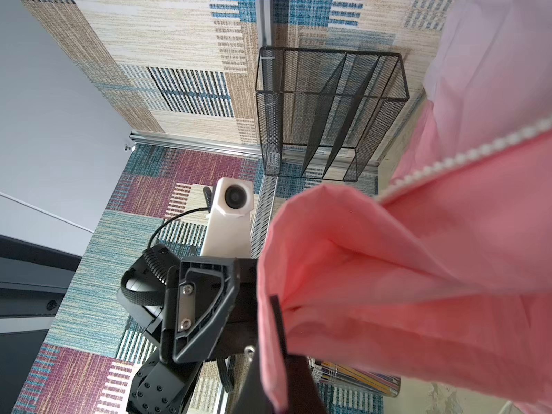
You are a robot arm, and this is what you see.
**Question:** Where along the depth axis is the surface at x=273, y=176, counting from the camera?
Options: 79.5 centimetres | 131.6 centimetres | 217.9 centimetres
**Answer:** 79.5 centimetres

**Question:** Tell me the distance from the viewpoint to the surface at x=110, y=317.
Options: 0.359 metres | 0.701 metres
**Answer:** 0.701 metres

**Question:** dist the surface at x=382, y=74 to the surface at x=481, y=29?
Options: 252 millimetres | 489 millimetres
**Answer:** 252 millimetres

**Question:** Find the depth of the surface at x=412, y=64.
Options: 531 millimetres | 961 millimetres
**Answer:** 531 millimetres

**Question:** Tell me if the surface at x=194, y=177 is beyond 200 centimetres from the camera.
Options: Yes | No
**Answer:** No

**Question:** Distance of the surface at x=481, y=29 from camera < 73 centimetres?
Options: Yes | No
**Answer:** Yes

